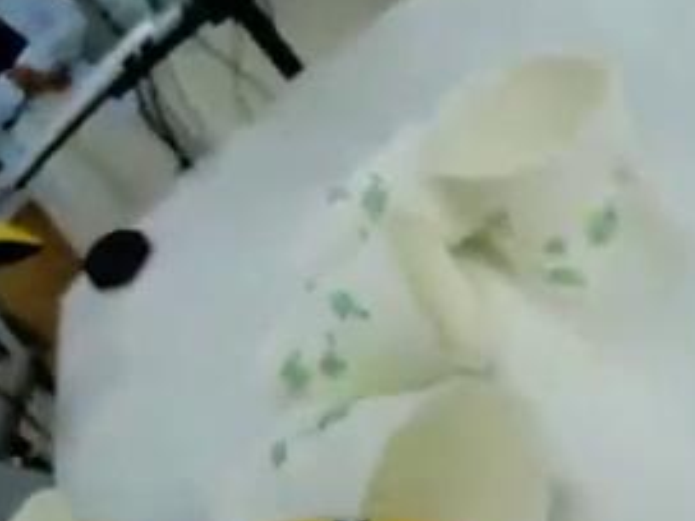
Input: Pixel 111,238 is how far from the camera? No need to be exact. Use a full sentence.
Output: The distance between the lens and pixel 111,238 is 0.51 metres.
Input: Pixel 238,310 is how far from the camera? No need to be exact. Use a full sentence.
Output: The distance between the lens and pixel 238,310 is 0.35 metres.
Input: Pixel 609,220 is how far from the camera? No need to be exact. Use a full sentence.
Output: The distance between the lens and pixel 609,220 is 0.18 metres.
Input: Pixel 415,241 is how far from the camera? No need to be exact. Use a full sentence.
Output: The distance between the lens and pixel 415,241 is 0.21 metres.
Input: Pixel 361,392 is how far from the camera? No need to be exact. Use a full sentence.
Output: The distance between the lens and pixel 361,392 is 0.19 metres.
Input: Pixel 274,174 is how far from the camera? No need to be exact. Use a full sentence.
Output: The distance between the lens and pixel 274,174 is 0.46 metres.
